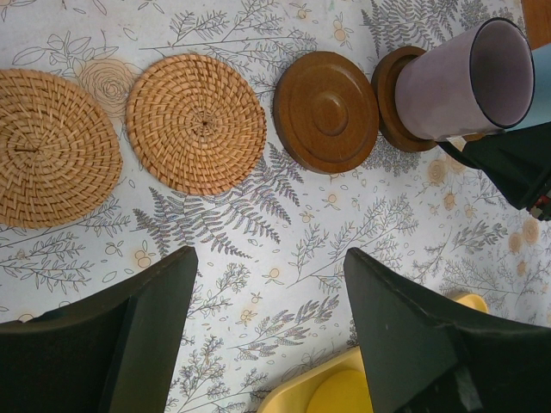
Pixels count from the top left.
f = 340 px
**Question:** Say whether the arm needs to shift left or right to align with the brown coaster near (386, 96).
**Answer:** Right

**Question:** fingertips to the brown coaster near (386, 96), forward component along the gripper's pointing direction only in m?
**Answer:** Approx. 0.22 m

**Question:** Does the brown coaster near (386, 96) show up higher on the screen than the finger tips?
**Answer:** Yes

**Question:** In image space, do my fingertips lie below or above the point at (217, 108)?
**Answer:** Below

